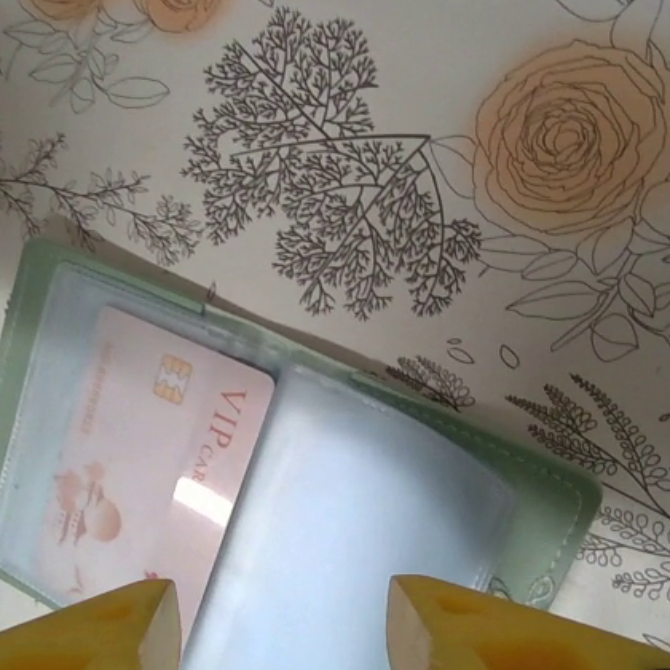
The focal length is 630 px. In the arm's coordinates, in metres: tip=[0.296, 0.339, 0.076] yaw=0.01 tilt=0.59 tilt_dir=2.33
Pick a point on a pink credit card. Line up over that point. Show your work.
Pink credit card: pixel (136, 465)
Where the gripper would land: (384, 514)
Error right in the image ~ -0.067 m
Error up in the image ~ 0.009 m
Image right, in the arm's axes = (cos(yaw), sin(yaw)) = (cos(0.01), sin(0.01)) = (1.000, 0.010)
Image up, in the arm's axes = (-sin(yaw), cos(yaw)) = (-0.010, 1.000)
Move = error right * image right + error up * image up = -0.067 * (1.000, 0.010) + 0.009 * (-0.010, 1.000) = (-0.067, 0.008) m
Target = tip + move = (0.296, 0.339) + (-0.067, 0.008) = (0.229, 0.347) m
Length of the move = sqrt((-0.067)**2 + 0.008**2) = 0.067 m
Already lined up (within 0.02 m)? 0.067 >= 0.02, so no
